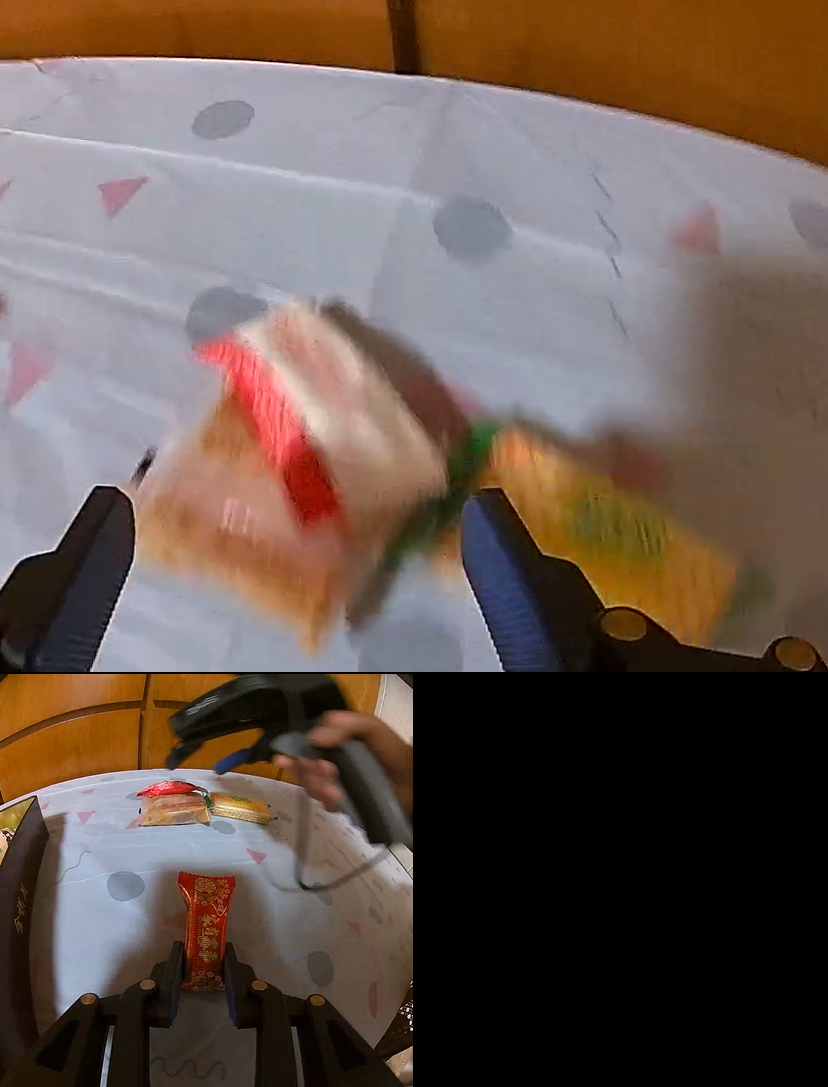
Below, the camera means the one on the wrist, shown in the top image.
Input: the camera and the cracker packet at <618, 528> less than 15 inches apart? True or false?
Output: true
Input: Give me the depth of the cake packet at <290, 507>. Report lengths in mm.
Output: Roughly 164 millimeters.
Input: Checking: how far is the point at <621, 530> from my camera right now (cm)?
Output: The depth is 16.8 centimeters.
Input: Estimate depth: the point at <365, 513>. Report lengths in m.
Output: Roughly 0.165 meters.
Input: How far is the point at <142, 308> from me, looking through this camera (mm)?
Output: It's about 224 millimeters away.
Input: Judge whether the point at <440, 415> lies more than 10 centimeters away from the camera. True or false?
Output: true
